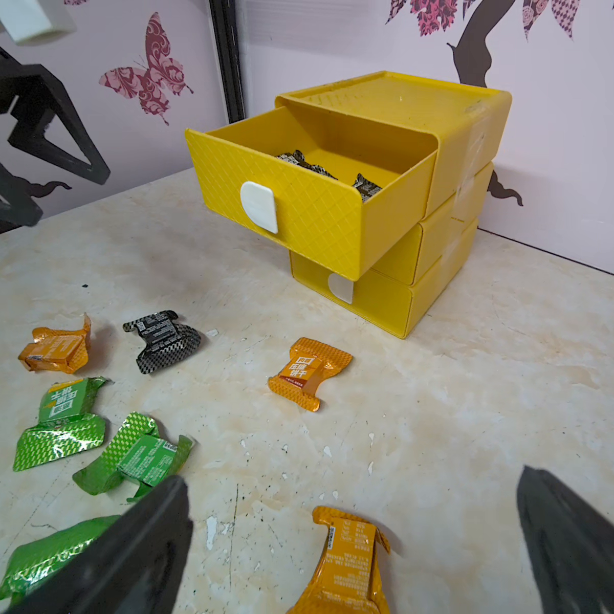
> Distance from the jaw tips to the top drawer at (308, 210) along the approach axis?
183 mm
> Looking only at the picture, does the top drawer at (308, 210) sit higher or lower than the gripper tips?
Higher
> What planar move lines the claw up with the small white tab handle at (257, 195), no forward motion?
77 mm to the left and 35 mm up
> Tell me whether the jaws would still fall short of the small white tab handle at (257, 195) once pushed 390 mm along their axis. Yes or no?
No
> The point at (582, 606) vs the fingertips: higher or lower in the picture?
Lower
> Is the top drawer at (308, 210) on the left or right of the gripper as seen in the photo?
Left
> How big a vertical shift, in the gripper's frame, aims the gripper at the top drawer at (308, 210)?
29 mm up
